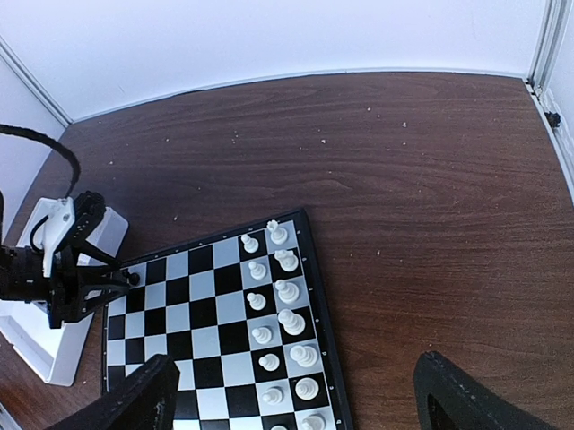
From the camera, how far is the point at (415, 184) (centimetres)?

32.8 centimetres

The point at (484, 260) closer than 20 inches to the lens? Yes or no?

yes

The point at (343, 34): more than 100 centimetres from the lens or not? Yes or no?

no

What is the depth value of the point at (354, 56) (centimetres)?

46.2 centimetres

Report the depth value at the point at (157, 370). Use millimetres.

82 millimetres

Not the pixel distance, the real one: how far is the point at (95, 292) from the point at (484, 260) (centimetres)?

44.8 centimetres

